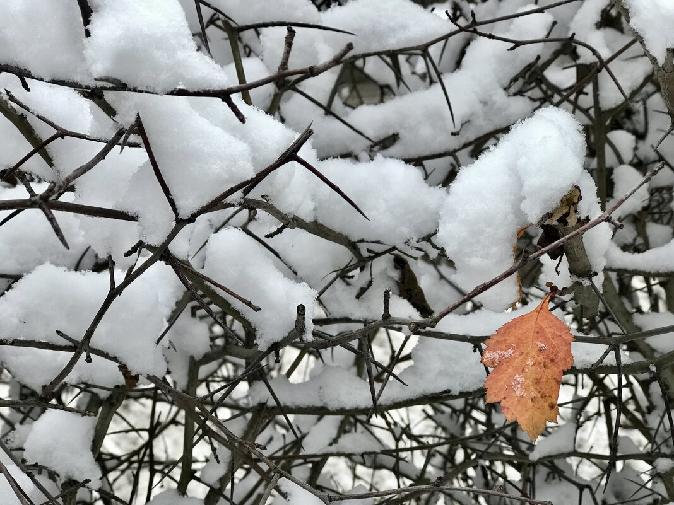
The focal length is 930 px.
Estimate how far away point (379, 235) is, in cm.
47.7
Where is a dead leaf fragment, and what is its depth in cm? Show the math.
Position in the image: (529, 367)
Edge pixels: (522, 429), (548, 294)
Span in pixels = √((548 - 522)² + (429 - 294)²) = 137 px
True span ≈ 6.0 cm
Depth = focal length · true span / span in pixels = 930 · 6.0 / 137 = 40.7 cm
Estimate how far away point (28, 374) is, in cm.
50.7
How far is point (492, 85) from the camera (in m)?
0.55
